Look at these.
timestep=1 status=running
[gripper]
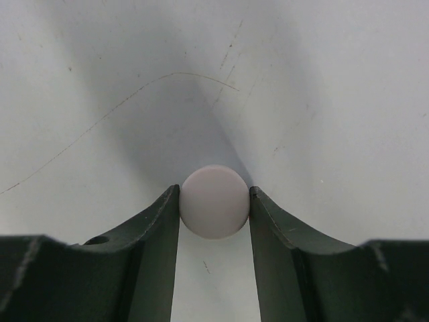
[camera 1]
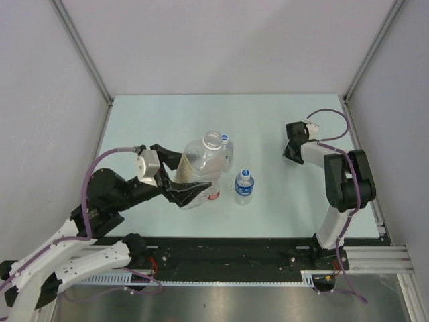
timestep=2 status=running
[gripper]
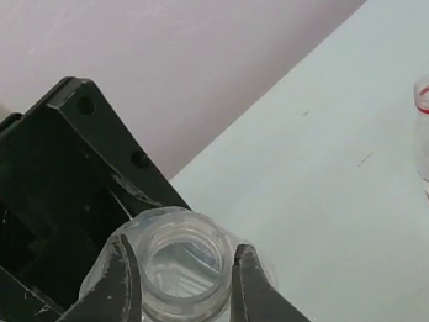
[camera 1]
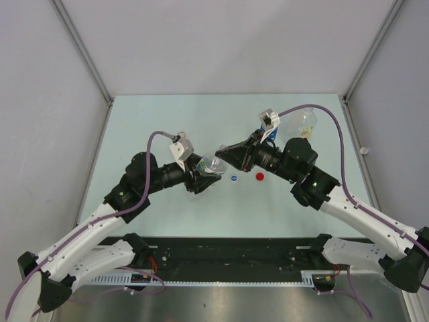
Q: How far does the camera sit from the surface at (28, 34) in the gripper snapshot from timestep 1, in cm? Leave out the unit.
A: 13.8
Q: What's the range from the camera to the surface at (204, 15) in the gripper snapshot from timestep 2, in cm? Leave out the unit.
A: 75.8
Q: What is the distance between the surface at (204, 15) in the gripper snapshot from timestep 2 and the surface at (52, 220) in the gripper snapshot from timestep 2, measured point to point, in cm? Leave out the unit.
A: 60.0
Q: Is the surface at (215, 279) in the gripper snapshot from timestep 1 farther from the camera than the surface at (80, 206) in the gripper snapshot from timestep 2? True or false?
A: False
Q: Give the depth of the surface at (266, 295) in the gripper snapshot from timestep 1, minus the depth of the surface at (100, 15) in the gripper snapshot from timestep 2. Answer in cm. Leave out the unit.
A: -59.2
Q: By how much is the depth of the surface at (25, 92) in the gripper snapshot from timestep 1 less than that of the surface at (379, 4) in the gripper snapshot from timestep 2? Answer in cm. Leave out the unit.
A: 63.7
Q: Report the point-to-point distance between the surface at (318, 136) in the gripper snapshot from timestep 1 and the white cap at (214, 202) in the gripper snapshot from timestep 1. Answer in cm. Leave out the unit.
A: 6.6
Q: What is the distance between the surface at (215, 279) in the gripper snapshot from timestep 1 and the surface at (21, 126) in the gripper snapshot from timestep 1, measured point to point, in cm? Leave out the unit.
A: 14.5
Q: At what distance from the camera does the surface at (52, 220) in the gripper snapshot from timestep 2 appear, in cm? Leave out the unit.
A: 21.5
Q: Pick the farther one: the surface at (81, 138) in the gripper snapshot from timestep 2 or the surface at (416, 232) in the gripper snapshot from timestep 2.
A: surface at (416, 232) in the gripper snapshot from timestep 2
